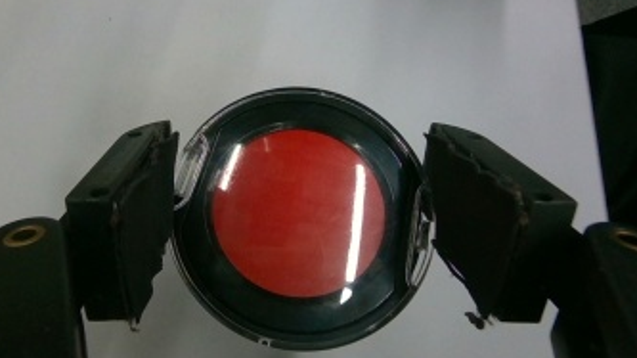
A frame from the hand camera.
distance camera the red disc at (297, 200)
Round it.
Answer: 8cm.
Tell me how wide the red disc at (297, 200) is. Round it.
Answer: 3cm.
